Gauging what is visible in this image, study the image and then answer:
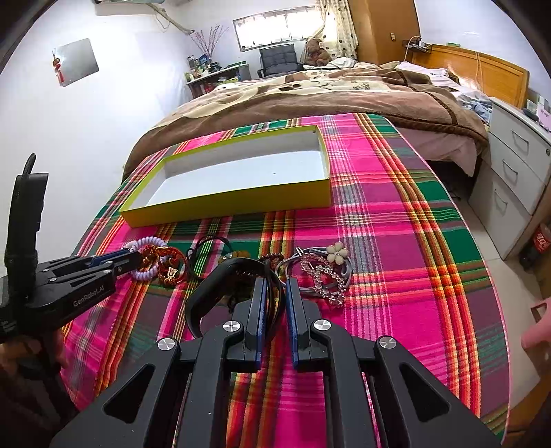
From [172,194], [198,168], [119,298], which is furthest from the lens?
[198,168]

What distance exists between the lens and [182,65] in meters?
1.91

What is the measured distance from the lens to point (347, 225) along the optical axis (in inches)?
7.23

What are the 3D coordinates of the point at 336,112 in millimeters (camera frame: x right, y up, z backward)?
(214, 402, -617)

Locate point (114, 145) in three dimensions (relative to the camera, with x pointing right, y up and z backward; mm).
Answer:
(-1275, 686, -1242)

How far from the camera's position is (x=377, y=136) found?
11.50 inches

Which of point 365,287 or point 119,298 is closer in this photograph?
point 365,287

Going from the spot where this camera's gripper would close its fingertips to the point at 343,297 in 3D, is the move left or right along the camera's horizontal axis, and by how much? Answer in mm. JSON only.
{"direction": "right", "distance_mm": 46}

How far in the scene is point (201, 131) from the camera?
2.382 feet

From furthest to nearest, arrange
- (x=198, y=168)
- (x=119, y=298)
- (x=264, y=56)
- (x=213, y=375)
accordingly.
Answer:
(x=264, y=56), (x=198, y=168), (x=119, y=298), (x=213, y=375)

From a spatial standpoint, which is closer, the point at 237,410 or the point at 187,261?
the point at 237,410

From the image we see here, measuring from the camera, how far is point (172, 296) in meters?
0.17

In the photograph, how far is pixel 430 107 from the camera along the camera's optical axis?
542mm

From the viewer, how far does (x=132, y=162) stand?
31.01 inches

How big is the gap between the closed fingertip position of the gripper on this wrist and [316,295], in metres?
0.03

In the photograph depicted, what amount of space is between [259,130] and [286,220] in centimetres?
28.2

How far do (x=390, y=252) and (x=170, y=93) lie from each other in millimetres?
2627

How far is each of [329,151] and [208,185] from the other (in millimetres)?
178

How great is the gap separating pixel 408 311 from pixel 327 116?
0.40 m

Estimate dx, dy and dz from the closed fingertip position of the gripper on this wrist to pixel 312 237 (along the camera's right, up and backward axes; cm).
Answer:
(3.3, 3.1, -5.5)

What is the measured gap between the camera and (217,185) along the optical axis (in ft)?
0.91

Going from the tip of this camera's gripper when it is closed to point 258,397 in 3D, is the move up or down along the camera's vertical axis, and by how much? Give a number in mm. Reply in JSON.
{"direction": "down", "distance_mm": 67}

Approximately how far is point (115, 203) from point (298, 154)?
0.37 metres

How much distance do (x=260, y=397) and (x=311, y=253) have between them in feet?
0.37

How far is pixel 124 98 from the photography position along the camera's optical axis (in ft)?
4.01

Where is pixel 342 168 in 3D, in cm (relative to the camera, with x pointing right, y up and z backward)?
(8.5, 7.8, -24.7)

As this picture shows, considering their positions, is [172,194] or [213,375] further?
[172,194]
